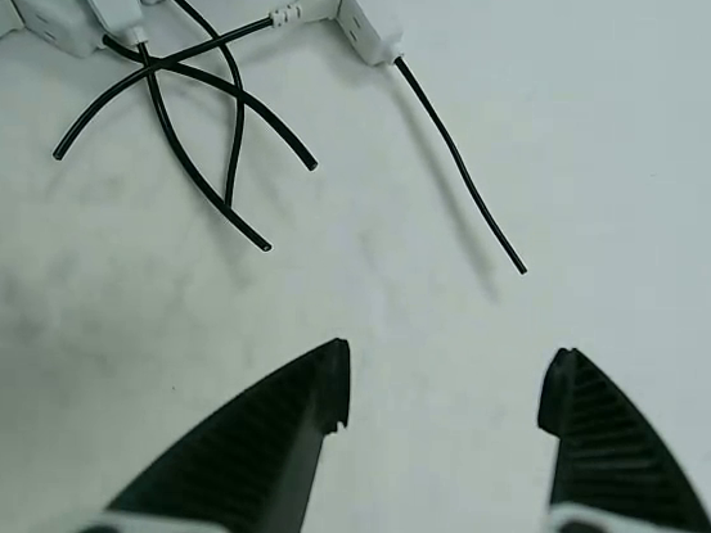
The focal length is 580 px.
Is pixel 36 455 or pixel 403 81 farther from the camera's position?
pixel 403 81

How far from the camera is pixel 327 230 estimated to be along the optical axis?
0.289 m

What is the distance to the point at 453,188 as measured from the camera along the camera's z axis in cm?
30.5

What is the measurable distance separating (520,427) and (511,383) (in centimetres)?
2.0

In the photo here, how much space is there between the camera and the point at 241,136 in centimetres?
29.2

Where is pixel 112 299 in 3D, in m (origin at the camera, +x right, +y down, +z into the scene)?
(-0.110, 0.015, 0.268)

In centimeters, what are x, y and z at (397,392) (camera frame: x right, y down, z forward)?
(2.0, 5.9, 27.5)

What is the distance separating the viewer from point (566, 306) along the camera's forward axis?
0.974ft

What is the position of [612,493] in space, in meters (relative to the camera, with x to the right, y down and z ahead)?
(0.035, 0.031, 0.079)

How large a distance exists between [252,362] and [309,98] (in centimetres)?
14.0

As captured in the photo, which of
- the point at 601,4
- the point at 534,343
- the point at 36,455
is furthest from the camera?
the point at 601,4

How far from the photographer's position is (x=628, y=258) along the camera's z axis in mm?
309

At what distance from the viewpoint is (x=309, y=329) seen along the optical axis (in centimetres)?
27.6

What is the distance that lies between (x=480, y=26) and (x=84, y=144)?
0.223 m

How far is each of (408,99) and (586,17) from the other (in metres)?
0.127

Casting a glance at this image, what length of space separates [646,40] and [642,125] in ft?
0.189

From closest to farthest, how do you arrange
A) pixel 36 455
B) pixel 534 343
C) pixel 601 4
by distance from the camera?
1. pixel 36 455
2. pixel 534 343
3. pixel 601 4

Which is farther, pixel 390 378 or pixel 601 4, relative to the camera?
pixel 601 4

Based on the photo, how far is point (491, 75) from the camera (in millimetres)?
326

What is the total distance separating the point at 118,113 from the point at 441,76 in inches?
6.69

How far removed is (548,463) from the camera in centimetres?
27.6

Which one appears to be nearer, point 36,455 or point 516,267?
point 36,455

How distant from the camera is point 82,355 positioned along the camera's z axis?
0.855 feet
